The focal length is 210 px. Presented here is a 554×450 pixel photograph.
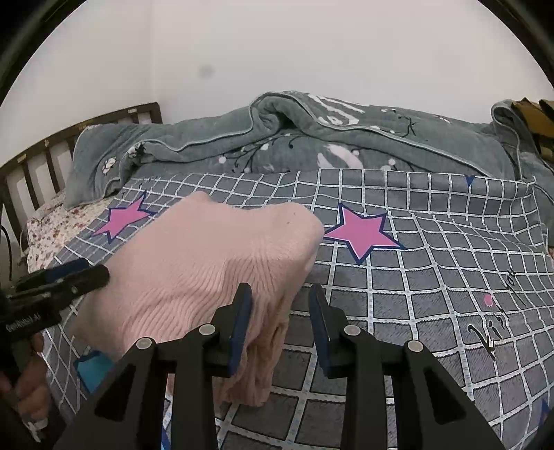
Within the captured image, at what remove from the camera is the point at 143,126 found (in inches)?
26.27

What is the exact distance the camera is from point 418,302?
0.174 metres

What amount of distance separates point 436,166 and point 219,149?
0.479 meters

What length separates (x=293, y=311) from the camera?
18.9cm

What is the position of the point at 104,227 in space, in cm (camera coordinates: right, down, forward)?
(-39.2, -2.0, 35.5)

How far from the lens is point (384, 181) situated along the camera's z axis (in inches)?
13.62

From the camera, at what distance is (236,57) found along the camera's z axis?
669 millimetres

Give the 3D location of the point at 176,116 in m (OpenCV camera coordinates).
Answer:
(-0.572, -0.655, 0.932)

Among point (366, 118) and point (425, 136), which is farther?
point (366, 118)

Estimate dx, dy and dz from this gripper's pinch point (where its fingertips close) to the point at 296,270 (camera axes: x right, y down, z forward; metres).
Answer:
(0.011, -0.009, 0.038)

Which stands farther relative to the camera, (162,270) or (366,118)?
(366,118)

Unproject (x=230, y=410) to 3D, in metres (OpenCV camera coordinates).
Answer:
(-0.034, 0.118, 0.106)

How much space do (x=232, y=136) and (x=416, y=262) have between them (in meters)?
0.461

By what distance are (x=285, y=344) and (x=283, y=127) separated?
1.499ft

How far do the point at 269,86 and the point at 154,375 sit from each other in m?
0.928

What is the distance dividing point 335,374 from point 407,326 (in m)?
0.130

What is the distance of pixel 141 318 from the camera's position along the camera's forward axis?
0.356ft

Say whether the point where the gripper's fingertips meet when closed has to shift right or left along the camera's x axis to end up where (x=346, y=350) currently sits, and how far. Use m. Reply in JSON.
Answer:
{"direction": "right", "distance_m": 0.024}

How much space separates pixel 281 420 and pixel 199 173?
494 millimetres

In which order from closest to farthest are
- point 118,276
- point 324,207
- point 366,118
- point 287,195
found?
1. point 118,276
2. point 324,207
3. point 287,195
4. point 366,118

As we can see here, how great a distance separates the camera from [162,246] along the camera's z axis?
18.6 centimetres

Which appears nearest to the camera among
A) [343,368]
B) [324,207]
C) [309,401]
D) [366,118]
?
[343,368]

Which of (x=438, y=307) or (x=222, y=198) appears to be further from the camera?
(x=222, y=198)

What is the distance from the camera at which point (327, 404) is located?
0.107 meters

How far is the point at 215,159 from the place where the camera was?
47.8 cm

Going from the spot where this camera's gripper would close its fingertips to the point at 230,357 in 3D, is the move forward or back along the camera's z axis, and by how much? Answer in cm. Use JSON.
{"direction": "back", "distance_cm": 6.1}

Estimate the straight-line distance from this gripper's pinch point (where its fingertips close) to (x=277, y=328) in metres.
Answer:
0.040
